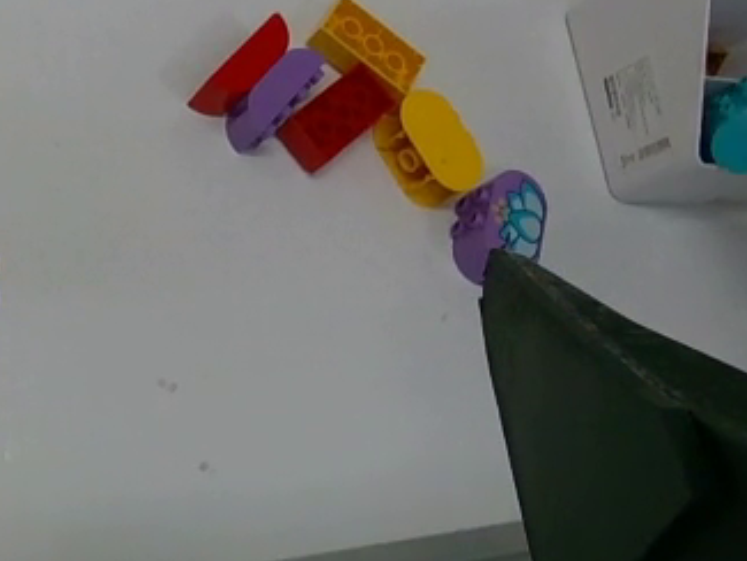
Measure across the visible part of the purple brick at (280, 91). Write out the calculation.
Physical span ≈ 6.7 cm
Edge pixels: (232, 144), (316, 53)
Span in pixels = √((316 - 232)² + (144 - 53)²) = 124 px
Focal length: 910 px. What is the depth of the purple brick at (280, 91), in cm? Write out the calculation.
Depth = focal length × physical span / span in pixels = 910 × 6.7 / 124 = 49.2 cm
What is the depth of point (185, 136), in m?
0.470
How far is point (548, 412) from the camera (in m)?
0.113
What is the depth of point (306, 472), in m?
0.435
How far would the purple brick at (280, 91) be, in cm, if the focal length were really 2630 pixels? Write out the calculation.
Depth = focal length × physical span / span in pixels = 2630 × 6.7 / 124 = 142.1 cm
